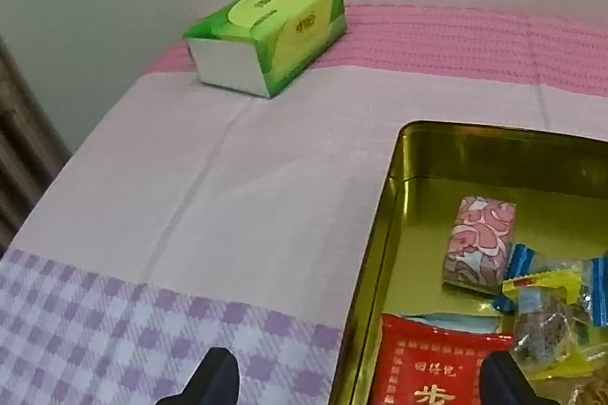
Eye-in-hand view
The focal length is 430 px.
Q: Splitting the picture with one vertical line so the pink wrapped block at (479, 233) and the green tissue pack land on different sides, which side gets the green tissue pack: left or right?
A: left
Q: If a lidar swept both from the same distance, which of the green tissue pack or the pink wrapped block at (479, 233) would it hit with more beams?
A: the green tissue pack
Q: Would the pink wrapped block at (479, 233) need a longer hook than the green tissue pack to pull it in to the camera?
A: no
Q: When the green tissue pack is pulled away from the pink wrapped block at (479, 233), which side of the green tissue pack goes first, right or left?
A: left
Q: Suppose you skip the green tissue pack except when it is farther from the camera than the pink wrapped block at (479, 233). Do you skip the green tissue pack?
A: no
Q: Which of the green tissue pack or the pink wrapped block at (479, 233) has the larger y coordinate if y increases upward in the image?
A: the green tissue pack
